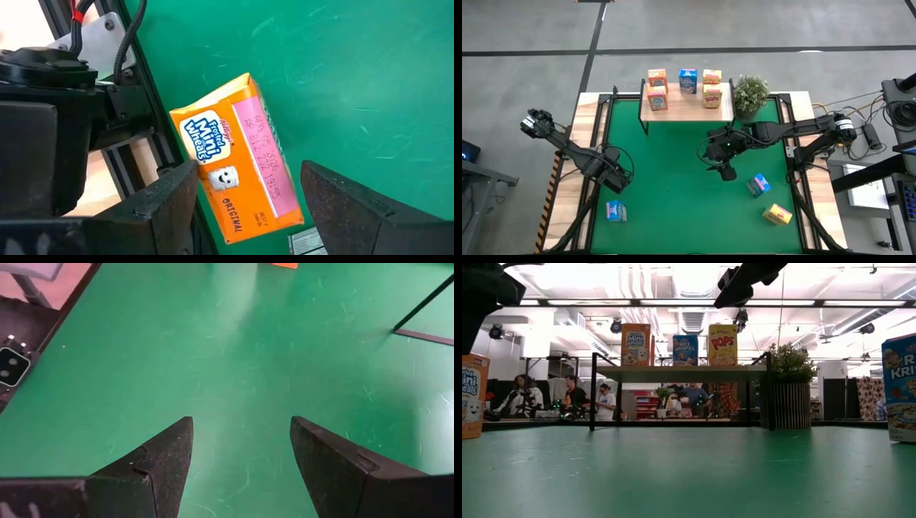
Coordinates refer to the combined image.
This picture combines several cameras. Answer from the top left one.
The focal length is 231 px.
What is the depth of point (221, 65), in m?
0.22
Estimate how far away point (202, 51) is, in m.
0.22
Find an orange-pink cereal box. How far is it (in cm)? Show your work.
Pixel: (238, 166)
Edges: (210, 93), (271, 232)
Apparent size = √((271 − 210)² + (232 − 93)²) = 152 px
Actual size ≈ 7.0 cm
Distance = focal length × actual size ÷ apparent size = 231 × 7.0 ÷ 152 = 10.6 cm
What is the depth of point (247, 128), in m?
0.10
